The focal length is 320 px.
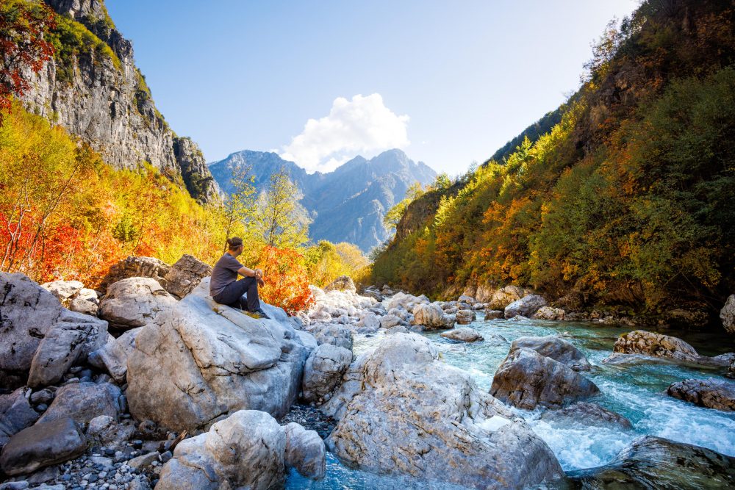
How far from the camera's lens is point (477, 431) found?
5156 mm

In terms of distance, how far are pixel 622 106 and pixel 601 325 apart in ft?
62.3

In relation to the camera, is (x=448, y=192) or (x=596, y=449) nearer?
(x=596, y=449)

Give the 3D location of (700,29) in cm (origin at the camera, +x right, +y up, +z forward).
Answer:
(2055, 1332, 1956)

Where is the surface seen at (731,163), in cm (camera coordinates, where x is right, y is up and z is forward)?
(1411, 316, 1230)

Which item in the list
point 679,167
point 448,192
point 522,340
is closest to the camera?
point 522,340

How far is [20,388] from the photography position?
5.61 meters

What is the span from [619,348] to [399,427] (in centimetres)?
957

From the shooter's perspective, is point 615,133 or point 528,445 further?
point 615,133

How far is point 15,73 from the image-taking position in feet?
20.3

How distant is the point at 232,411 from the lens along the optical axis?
5488 millimetres

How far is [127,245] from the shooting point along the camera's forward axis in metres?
16.8

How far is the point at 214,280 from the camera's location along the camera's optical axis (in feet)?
24.2

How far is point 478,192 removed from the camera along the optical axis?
45.5m

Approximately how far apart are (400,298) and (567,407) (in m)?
23.1

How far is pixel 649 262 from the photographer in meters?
13.4

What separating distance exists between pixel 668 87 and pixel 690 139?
7809mm

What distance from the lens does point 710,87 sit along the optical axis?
13.7 metres

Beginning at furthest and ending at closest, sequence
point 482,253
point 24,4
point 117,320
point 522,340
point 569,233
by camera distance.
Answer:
1. point 482,253
2. point 569,233
3. point 522,340
4. point 117,320
5. point 24,4

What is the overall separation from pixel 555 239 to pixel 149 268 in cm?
2253

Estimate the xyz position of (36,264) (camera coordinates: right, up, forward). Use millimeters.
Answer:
(-12381, -742, 11867)

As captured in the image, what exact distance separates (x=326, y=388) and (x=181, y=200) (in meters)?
65.2

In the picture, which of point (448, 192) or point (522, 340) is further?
point (448, 192)
